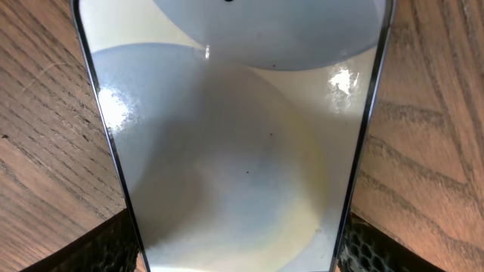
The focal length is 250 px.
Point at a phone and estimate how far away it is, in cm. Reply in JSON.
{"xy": [234, 81], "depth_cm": 6.3}
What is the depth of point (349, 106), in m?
0.07
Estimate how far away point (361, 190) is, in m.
0.09
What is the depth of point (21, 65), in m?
0.07
